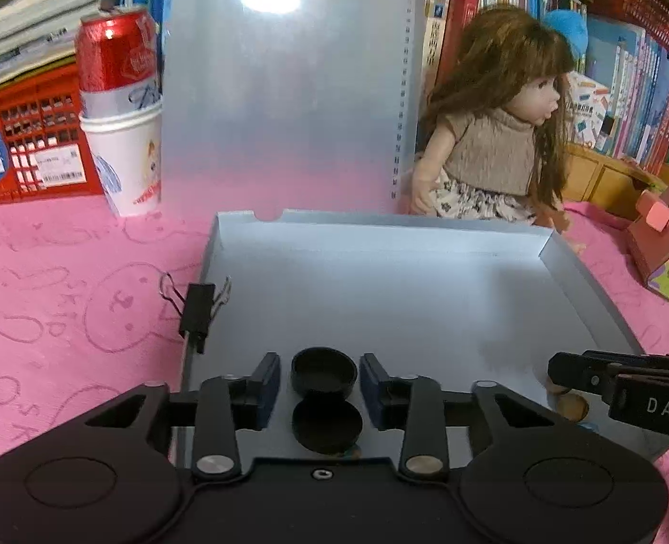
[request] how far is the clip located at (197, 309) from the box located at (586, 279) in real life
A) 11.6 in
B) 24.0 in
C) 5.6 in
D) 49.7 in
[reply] A
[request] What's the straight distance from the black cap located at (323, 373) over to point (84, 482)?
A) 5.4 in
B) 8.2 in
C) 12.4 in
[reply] A
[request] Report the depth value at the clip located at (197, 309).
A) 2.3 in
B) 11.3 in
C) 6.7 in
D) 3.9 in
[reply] C
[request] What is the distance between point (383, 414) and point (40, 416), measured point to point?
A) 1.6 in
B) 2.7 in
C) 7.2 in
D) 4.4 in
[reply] C
